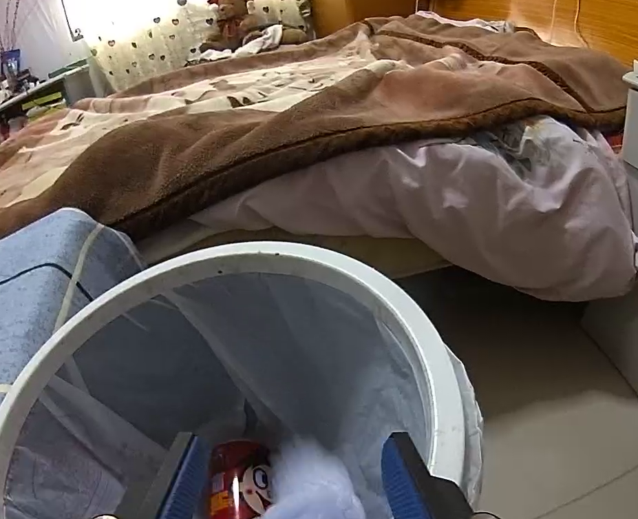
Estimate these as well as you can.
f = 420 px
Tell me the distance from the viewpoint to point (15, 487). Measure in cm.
15.6
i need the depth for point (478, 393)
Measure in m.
0.738
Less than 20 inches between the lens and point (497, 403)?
No.
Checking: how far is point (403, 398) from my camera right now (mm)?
181
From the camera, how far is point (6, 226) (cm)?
52.8
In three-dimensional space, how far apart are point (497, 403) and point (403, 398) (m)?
0.640
